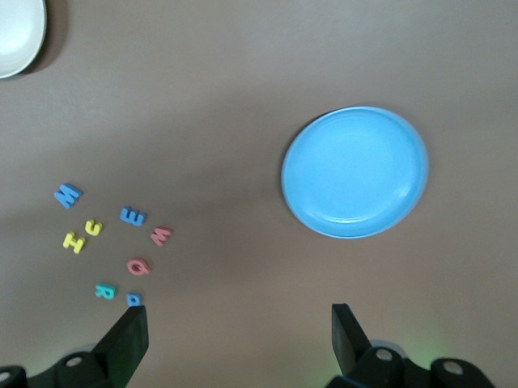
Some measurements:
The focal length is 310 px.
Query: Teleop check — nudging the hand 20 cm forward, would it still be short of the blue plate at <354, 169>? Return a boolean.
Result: True
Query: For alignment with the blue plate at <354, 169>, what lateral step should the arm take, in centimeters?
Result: 15.1 cm to the right.
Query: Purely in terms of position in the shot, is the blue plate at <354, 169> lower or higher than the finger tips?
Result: Higher.
